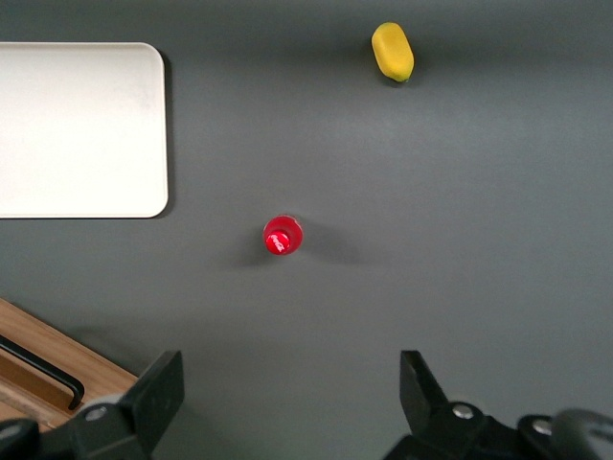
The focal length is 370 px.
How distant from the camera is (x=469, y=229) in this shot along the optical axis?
0.614 metres

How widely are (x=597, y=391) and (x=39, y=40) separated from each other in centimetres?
109.8

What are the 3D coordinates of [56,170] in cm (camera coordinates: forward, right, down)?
(59.0, -41.1, -9.8)

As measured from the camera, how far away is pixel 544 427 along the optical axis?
0.089 m

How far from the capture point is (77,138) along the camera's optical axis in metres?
0.588

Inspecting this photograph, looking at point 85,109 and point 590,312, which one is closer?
point 85,109

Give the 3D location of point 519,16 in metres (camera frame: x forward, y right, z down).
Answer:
(0.587, 0.336, -0.344)

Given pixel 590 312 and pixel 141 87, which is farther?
pixel 590 312

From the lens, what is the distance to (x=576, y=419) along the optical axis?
0.202 meters

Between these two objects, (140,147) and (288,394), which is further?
(288,394)

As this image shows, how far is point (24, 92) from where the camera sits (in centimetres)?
58.0

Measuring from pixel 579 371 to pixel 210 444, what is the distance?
65.6 cm

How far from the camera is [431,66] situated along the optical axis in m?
0.591

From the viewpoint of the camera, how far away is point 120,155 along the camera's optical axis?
1.940 feet

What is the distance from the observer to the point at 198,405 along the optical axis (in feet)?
2.059

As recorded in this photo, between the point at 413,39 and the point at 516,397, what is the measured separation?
0.631 meters

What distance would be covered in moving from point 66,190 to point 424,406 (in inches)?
25.97
